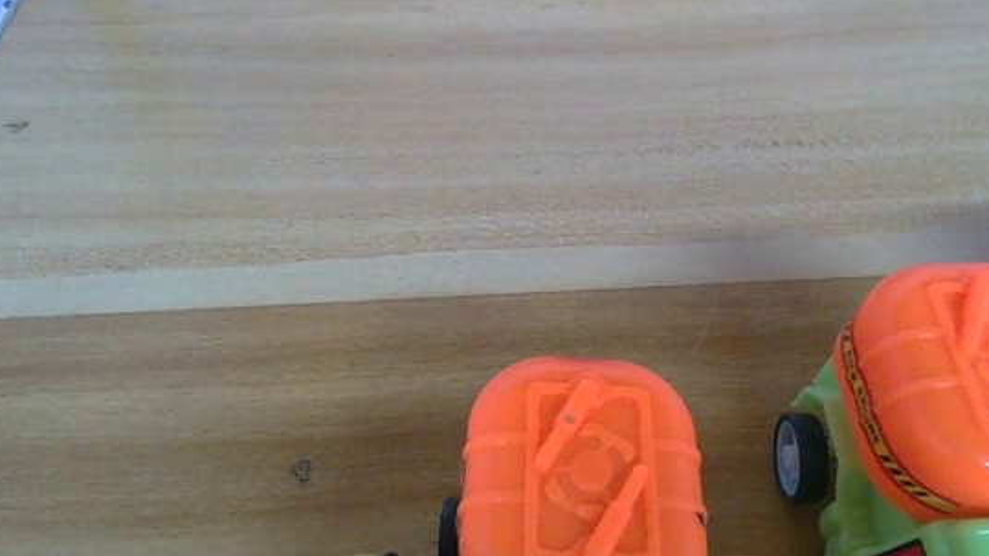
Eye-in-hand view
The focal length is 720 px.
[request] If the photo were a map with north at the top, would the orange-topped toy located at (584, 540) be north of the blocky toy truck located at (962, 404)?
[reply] No
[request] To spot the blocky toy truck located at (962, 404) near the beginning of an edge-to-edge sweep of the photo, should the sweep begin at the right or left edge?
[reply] Right
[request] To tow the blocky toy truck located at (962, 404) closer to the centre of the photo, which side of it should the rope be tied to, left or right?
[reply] Left
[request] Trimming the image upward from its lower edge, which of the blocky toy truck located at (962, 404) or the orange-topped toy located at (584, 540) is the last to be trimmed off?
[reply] The blocky toy truck
